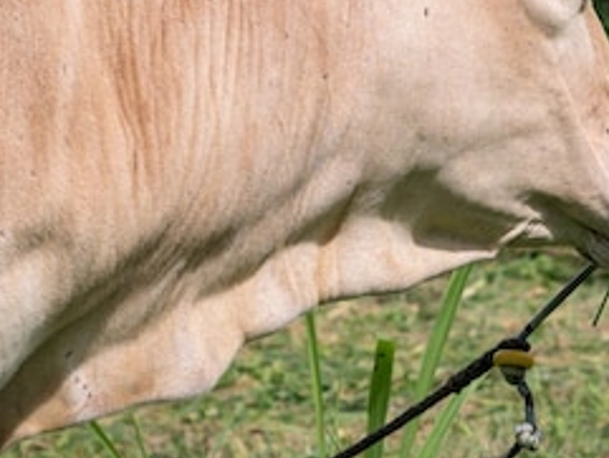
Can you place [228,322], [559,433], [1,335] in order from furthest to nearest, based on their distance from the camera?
[559,433] > [228,322] > [1,335]

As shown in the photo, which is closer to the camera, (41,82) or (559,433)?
(41,82)

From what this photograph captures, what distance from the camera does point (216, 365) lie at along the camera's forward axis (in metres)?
3.04

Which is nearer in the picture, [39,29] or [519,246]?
[39,29]

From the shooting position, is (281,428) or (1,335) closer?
(1,335)

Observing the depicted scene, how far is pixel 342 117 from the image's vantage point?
2968 millimetres

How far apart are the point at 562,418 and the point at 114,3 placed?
11.1 ft

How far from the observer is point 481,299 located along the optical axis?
869cm

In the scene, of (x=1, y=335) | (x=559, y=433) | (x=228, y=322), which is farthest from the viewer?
(x=559, y=433)

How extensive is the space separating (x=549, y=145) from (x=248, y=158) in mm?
498

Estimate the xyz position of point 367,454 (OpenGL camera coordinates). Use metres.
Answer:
(0.11, -0.38, -3.46)

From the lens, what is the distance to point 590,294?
28.8 ft

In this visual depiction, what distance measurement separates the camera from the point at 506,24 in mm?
3030

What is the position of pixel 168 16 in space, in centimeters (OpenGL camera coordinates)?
(-19, 30, -286)

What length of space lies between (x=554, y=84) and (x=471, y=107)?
0.15 m

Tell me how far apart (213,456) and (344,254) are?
8.72 ft

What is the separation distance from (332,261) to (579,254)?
18.0 inches

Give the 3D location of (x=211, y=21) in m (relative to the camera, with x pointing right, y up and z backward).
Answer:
(-0.13, 0.30, -2.91)

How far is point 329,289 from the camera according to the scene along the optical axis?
3142 millimetres

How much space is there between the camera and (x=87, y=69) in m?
2.71

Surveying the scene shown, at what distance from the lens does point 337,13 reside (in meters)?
2.95

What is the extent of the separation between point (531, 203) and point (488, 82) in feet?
0.83

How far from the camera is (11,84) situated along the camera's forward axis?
8.44 ft
